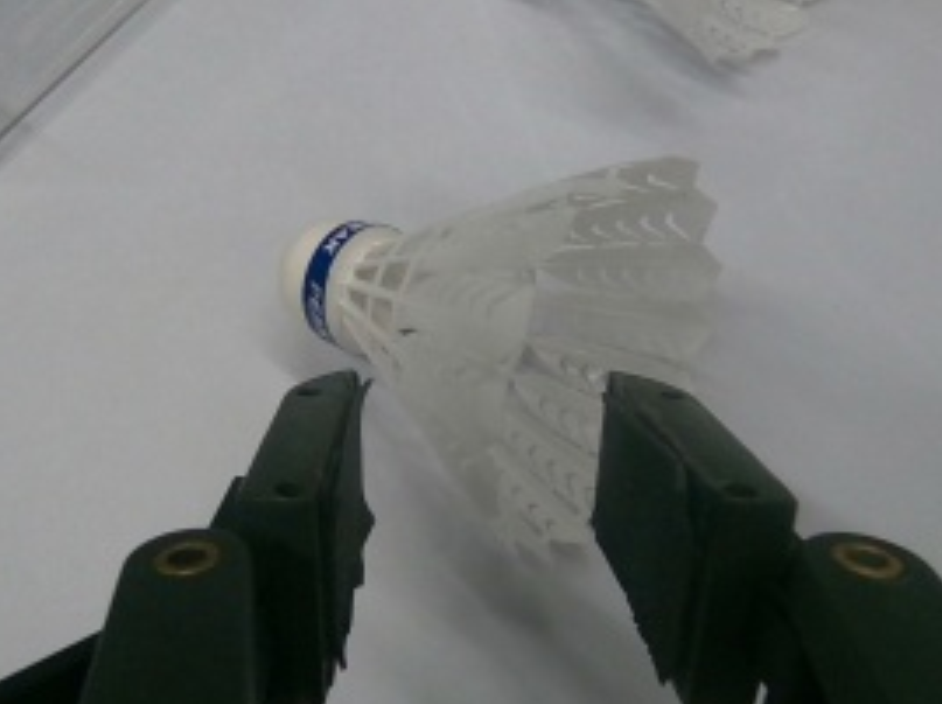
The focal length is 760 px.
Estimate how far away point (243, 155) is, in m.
0.197
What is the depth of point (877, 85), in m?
0.164
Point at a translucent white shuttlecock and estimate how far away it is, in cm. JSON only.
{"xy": [446, 320], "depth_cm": 11.8}
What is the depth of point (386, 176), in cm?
18.3
